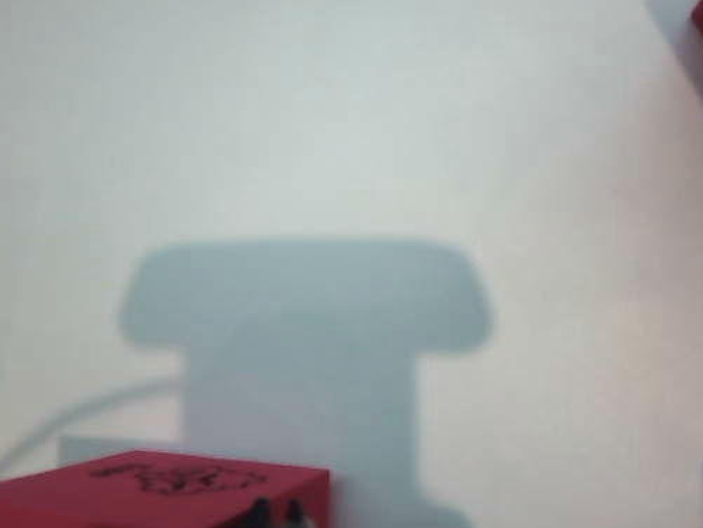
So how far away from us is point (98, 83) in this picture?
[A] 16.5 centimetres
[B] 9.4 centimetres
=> A
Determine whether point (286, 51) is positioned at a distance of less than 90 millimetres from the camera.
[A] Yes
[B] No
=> B
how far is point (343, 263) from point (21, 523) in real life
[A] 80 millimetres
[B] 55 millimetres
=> A
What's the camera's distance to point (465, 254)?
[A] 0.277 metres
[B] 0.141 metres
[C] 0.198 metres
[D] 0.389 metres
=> B
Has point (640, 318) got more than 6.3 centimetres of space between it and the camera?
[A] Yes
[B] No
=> A
